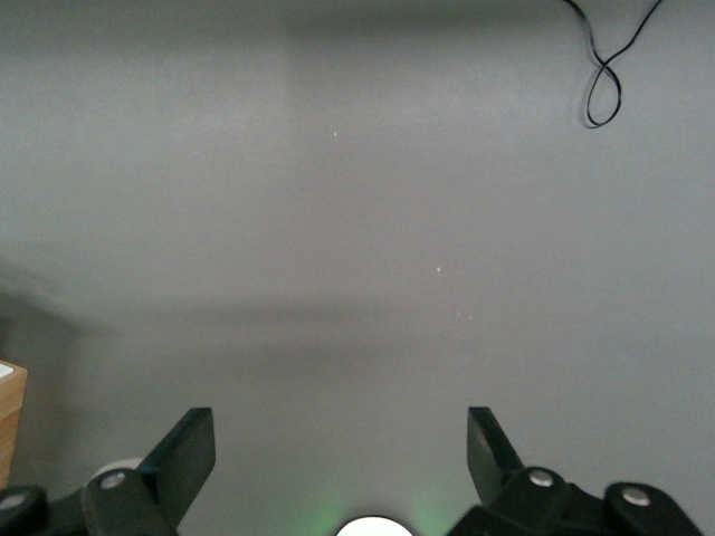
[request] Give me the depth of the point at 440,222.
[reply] 0.603 m
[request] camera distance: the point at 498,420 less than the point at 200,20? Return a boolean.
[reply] false
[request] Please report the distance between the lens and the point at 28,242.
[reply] 0.671 m
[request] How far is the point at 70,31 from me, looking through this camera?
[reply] 0.591 m
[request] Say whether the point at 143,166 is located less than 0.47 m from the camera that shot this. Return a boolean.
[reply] false
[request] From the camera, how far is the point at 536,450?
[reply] 0.667 m
